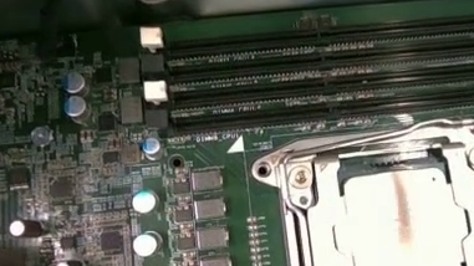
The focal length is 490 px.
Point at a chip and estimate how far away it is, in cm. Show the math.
Position in the image: (207, 179)
Opposite edges: (192, 182), (222, 178)
Apparent size = √((222 − 192)² + (182 − 178)²) = 30 px
Real size ≈ 1.1 cm
Depth = focal length × real size / apparent size = 490 × 1.1 / 30 = 18.0 cm
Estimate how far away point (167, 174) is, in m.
0.18
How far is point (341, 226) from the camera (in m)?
0.18
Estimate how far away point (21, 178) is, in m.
0.18
